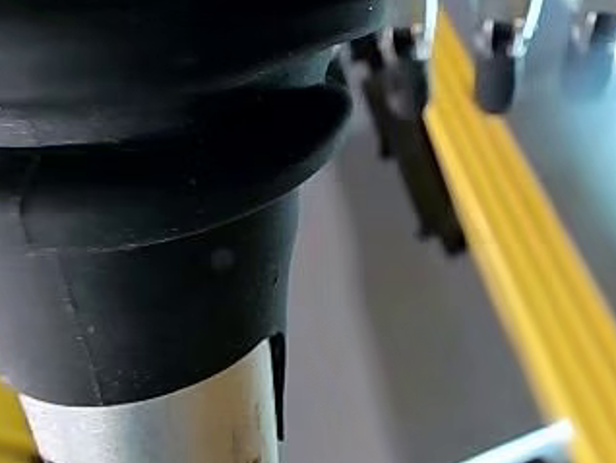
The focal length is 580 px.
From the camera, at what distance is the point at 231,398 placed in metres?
0.086

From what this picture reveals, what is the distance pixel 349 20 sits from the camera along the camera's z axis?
0.062 meters

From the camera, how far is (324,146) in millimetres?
70

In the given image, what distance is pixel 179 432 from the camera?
85mm

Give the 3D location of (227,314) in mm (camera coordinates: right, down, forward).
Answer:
(-10, 10, 78)

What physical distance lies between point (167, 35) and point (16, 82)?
1.3 centimetres

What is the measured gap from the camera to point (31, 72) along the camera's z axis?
0.175 feet

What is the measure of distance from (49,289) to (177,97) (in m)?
0.027

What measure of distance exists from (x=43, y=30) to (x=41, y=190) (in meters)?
0.016

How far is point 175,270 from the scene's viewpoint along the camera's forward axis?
0.233 ft

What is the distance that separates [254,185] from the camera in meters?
0.065

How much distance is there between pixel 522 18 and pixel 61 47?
138 millimetres

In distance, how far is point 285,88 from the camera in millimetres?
67

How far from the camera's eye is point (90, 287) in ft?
0.231

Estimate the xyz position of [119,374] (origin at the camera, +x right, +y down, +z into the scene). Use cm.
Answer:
(-2.2, 1.7, 7.8)

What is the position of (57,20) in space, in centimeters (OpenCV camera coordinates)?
(-2.0, -1.7, 5.1)
